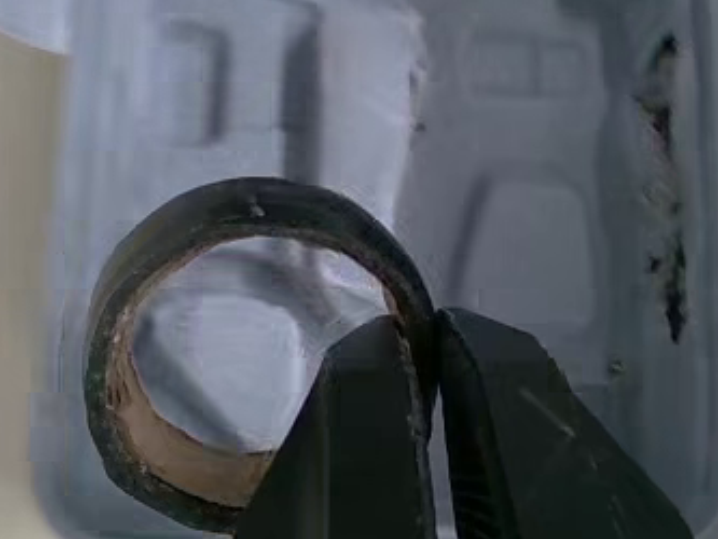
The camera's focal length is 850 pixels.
A straight line from the black tape roll at (214,205) to the moulded tray at (514,59) would be 0.100 metres long.
Between the moulded tray at (514,59) and the black tape roll at (214,205), the one lying at greater depth is the moulded tray.
The difference in camera distance, the surface at (559,261) minus the surface at (354,212), is 0.073 metres.
Between the surface at (80,274) and the surface at (542,281), the one that comes first in depth is the surface at (80,274).
In this photo, of the surface at (374,251) and the surface at (492,255), the more distant one is the surface at (492,255).
From where the picture was taken, the surface at (512,296) is about 0.162 metres away.
From the surface at (492,255) to the surface at (354,212) it is 0.075 metres.
